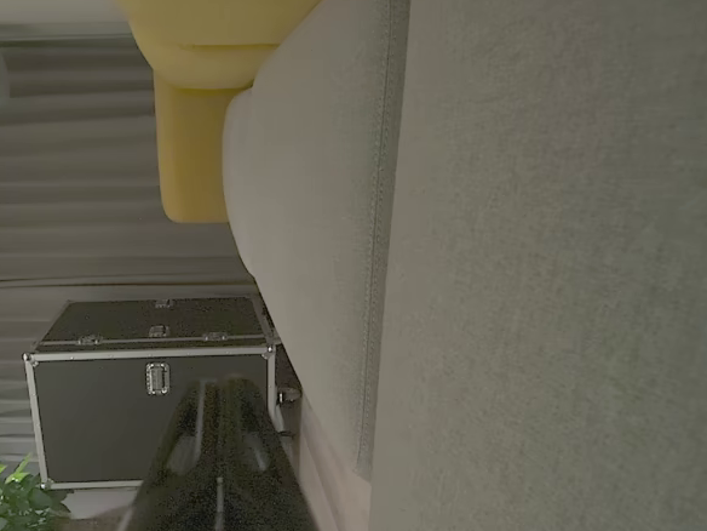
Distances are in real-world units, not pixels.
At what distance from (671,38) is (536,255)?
74 mm

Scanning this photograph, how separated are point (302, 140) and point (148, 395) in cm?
215.3

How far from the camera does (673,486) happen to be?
165 millimetres

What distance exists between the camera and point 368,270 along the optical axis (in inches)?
23.72

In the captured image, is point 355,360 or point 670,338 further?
point 355,360

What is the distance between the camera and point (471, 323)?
271mm

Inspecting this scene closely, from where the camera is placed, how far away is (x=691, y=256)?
0.546 ft

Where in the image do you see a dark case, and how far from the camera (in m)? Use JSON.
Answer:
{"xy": [149, 412], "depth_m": 2.610}

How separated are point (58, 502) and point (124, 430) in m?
0.94

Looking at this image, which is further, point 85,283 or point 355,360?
point 85,283

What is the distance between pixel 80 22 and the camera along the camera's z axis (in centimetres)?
282.6

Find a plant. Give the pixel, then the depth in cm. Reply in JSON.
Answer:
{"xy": [10, 526], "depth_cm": 280.4}

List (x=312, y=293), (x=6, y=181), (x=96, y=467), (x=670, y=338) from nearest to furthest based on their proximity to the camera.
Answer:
(x=670, y=338) < (x=312, y=293) < (x=96, y=467) < (x=6, y=181)

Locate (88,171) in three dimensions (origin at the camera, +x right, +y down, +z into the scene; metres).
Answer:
(-1.516, -0.562, 3.341)

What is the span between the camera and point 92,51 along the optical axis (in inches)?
127.34

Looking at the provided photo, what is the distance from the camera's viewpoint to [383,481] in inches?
15.39

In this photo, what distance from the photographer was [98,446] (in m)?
2.58

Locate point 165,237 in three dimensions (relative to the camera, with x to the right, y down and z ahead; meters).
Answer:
(-1.118, -0.183, 3.513)

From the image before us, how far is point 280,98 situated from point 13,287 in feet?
10.16
